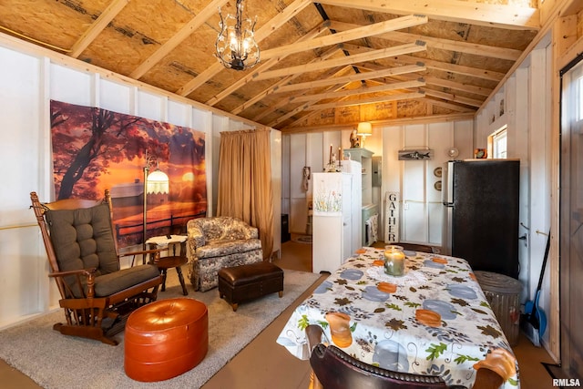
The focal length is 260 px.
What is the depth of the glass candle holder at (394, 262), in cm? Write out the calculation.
Endpoints: (394, 245), (394, 276)
True span ≈ 19.8 cm
Span in pixels = 276 − 245 = 31 px
Depth = focal length × true span / span in pixels = 260 × 19.8 / 31 = 166.1 cm
